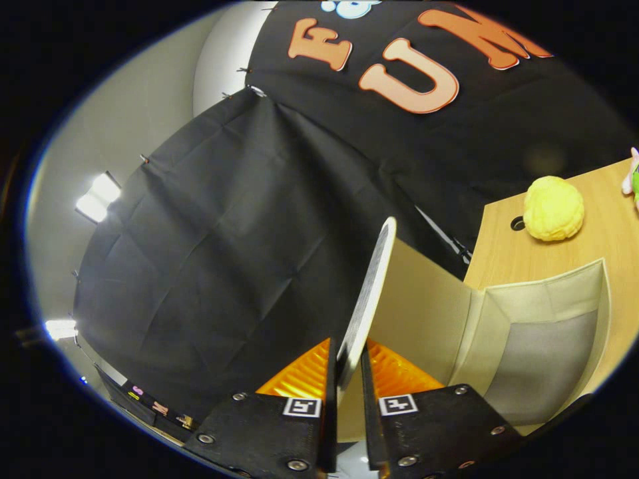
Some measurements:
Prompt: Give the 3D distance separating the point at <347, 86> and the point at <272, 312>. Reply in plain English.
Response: About 107.4 cm.

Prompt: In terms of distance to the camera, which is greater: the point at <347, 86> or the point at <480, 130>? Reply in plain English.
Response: It would be the point at <347, 86>.

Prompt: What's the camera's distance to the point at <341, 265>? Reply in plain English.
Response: 83.6 cm.

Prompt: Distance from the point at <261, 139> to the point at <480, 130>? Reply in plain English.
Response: Estimated: 94.0 cm.

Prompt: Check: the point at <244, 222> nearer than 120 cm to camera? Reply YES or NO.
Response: YES.

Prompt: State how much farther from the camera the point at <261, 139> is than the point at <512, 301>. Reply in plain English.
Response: About 73.3 cm further away.

